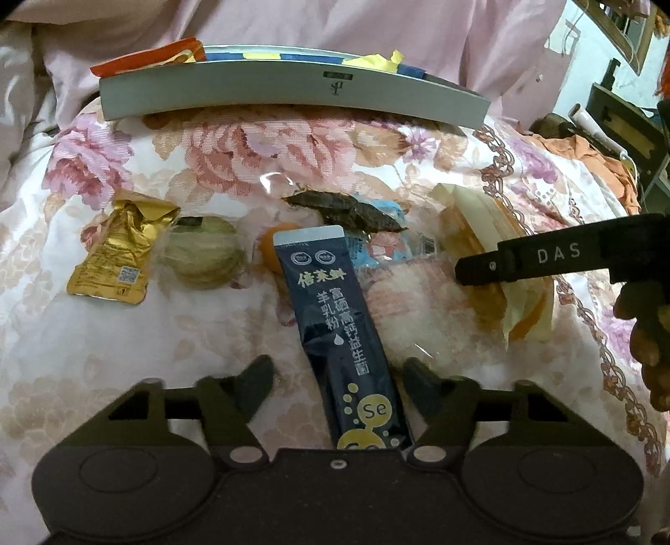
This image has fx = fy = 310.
<question>Locate a dark-blue sachet and estimate the distance from the camera (inches). If something is missing from the image, reply "N/A".</question>
<answer>(x=335, y=319), 6.4 in</answer>
